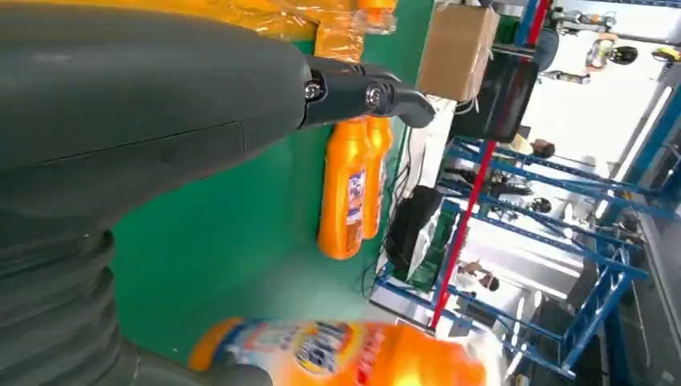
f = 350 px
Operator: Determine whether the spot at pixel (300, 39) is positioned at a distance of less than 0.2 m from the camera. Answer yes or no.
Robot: No
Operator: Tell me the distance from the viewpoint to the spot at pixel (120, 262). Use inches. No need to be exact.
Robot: About 13 in from the camera.
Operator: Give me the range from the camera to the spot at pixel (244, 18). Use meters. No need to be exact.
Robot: It's roughly 0.36 m from the lens.
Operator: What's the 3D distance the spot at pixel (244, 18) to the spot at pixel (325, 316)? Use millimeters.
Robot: Looks like 701 mm.
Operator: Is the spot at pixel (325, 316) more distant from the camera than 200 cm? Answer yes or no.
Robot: No
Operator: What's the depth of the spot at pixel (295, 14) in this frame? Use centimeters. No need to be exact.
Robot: It's roughly 41 cm from the lens.
